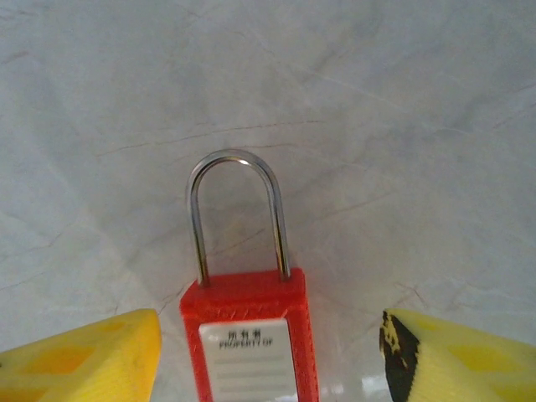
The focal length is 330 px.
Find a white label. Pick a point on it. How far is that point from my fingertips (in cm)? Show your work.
Where the fingertips would meet: at (269, 326), depth ≈ 9.3 cm
White label: at (249, 357), depth ≈ 9.9 cm
Forward = object depth - fingertip depth = 9.9 - 9.3 = 0.6 cm
Right of the fingertips ≈ -0.6 cm
Down from the fingertips ≈ 1.2 cm
Total distance = sqrt(forward^2 + right^2 + down^2) = sqrt(0.6^2 + (-0.6)^2 + 1.2^2) = 1.5 cm
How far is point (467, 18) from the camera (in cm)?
9.6
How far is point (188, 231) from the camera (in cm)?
11.6
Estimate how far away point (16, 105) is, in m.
0.114
